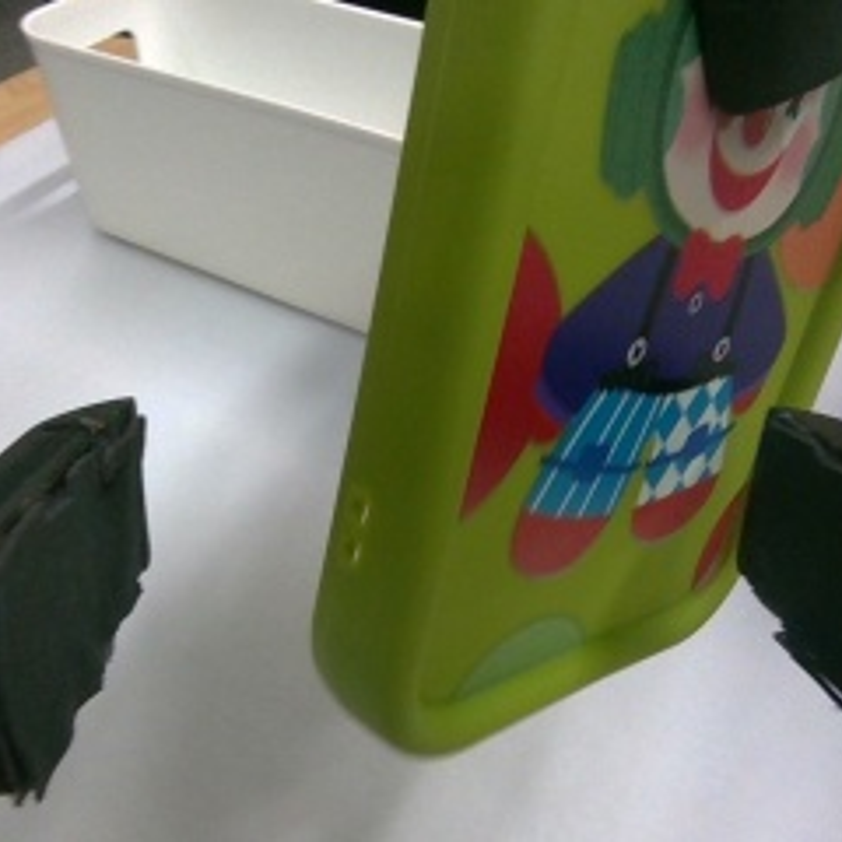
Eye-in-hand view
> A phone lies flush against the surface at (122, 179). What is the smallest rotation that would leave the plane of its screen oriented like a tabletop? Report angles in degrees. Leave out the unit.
88
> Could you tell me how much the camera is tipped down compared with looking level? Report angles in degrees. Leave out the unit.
47
